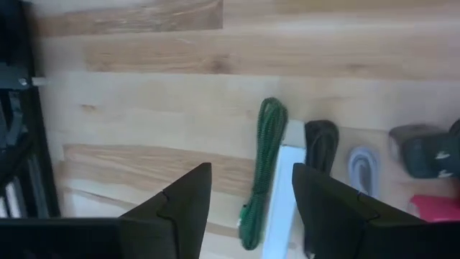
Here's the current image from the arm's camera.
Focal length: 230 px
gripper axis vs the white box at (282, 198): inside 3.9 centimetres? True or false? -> False
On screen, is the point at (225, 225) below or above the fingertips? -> Below
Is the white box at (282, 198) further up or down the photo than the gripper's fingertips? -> Down
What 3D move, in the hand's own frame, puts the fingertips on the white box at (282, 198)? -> Right: 2.5 centimetres; down: 4.3 centimetres; forward: 3.7 centimetres
